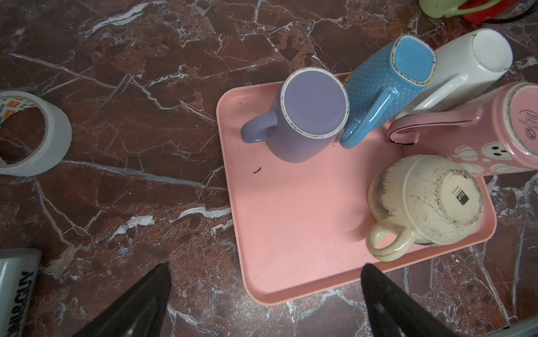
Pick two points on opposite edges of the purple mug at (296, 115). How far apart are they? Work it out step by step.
True size ≈ 7.1 cm
Edge pixels: (276, 96), (328, 145)
Apparent size = √((328 − 276)² + (145 − 96)²) = 71 px
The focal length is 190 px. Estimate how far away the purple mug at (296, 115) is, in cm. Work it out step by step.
Depth = focal length × true size ÷ apparent size = 190 × 7.1 ÷ 71 = 19.0 cm
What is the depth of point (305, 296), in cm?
23.3
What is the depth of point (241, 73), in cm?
28.6
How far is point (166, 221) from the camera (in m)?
0.243
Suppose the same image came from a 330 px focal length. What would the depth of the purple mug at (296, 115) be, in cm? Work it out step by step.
Depth = focal length × true size ÷ apparent size = 330 × 7.1 ÷ 71 = 33.0 cm
